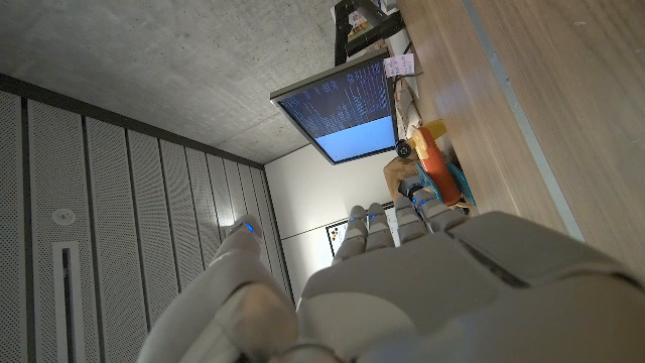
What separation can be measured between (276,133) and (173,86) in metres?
0.96

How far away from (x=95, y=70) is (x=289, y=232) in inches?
74.39

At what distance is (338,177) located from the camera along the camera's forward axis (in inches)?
94.62

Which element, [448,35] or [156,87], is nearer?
[448,35]

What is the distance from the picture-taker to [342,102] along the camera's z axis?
2.514 ft

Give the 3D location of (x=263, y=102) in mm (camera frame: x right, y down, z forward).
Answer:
(-456, -631, 1695)

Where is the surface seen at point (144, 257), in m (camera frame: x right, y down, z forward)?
(-1.028, 0.342, 1.283)

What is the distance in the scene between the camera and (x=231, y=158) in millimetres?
2258

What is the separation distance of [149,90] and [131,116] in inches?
11.23

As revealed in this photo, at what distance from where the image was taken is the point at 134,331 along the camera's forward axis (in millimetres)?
1138

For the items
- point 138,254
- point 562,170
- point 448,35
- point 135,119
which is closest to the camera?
point 562,170

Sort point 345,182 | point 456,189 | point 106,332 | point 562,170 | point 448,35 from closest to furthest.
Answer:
1. point 562,170
2. point 448,35
3. point 456,189
4. point 106,332
5. point 345,182

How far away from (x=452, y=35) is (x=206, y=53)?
1258 mm

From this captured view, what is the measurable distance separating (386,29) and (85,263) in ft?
5.09

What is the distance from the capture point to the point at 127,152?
136.5 cm

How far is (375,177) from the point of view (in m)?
2.27

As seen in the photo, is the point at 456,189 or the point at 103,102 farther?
the point at 103,102

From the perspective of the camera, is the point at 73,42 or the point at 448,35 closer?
the point at 448,35

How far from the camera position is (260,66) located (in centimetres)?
137.3

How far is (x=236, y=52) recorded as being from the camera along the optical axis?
123.7 cm

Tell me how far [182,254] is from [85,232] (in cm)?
52.3

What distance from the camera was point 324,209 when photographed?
242.7 cm

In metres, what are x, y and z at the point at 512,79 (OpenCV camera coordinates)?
(0.208, -0.115, 0.246)
